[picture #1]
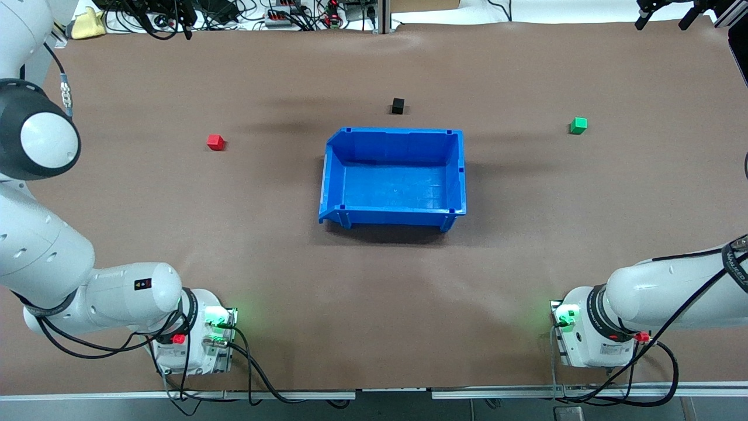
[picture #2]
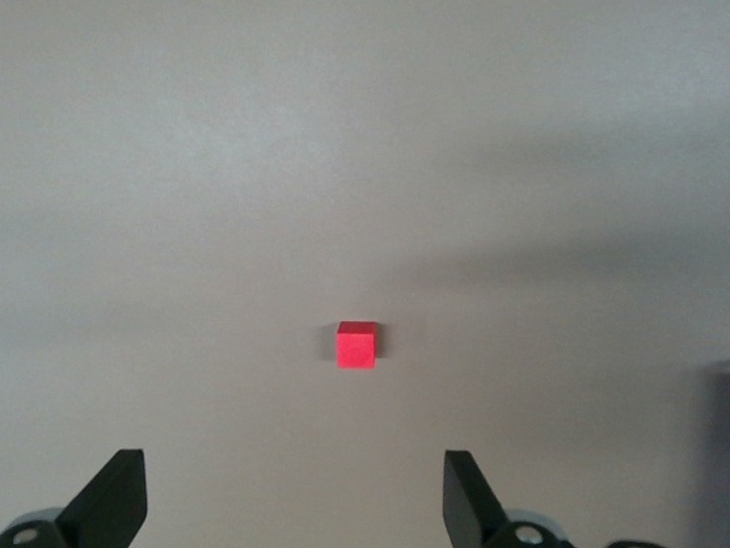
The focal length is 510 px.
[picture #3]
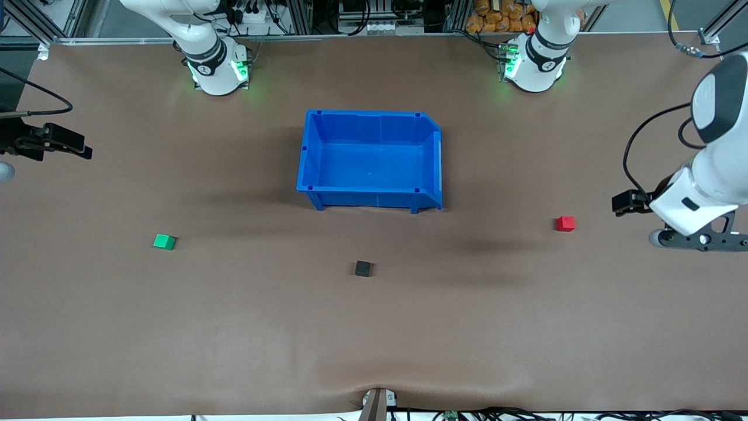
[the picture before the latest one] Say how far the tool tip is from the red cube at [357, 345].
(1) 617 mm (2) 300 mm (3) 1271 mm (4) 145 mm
(2) 300 mm
